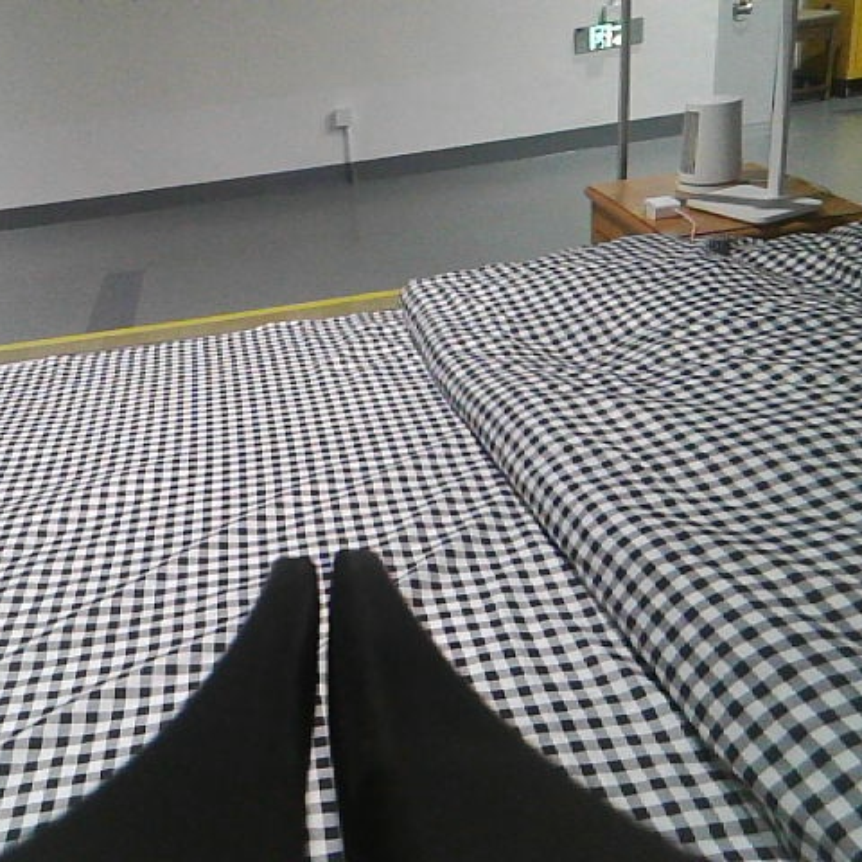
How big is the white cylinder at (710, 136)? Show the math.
Real size ≈ 18.0 cm
Edges: (709, 186), (712, 98)
Size in the image = sqrt((712 - 709)^2 + (186 - 98)^2) = 88 px
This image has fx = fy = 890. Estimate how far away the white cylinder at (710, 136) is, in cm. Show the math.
Distance = focal length * real size / size in the image = 890 * 18.0 / 88 = 182.0 cm
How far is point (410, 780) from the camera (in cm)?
6.8
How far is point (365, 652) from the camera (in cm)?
8.9
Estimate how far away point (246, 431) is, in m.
1.176
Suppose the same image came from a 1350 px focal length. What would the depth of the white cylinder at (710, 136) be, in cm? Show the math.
Distance = focal length * real size / size in the image = 1350 * 18.0 / 88 = 276.1 cm
